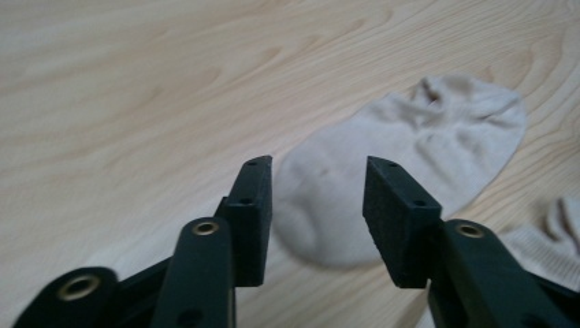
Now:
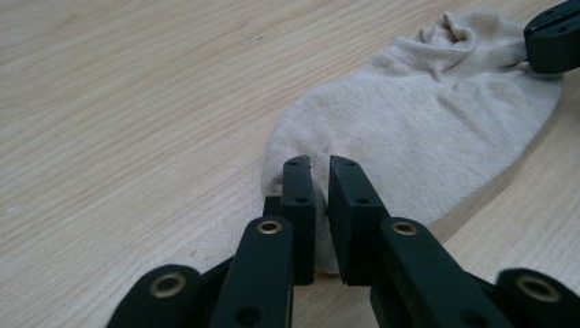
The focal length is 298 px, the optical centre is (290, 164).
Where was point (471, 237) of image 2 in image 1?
out of view
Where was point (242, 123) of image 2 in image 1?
[363, 292]
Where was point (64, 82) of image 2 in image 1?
[153, 193]
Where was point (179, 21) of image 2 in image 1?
[276, 116]
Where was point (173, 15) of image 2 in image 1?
[267, 107]
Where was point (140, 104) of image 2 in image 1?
hidden
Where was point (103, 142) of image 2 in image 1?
hidden
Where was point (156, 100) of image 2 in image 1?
hidden
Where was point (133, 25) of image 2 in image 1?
[224, 114]
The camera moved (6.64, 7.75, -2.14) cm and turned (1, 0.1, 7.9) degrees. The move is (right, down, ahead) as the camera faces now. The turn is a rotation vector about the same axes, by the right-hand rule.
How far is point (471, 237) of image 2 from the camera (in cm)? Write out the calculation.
In image 1: out of view, so can't triangulate
Depth by eye ≈ 11.9 cm
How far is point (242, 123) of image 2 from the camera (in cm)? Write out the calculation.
In image 1: (363, 292)
Lens distortion: small
With the camera's turn undone = (363, 292) rotated by (-1, -0.1, -7.9) degrees = (380, 287)
Shift in y = 287 - 123 = 164 px
Pixels from centre = 287 - 164 = 123 px
Depth = (focal length * move down - pixels from centre * move ahead) / shift = (298 * 7.75 - 123 * (-2.14)) / 164 = (2309.5 - (-263.22)) / 164 = 2572.72 / 164 = 15.7 cm
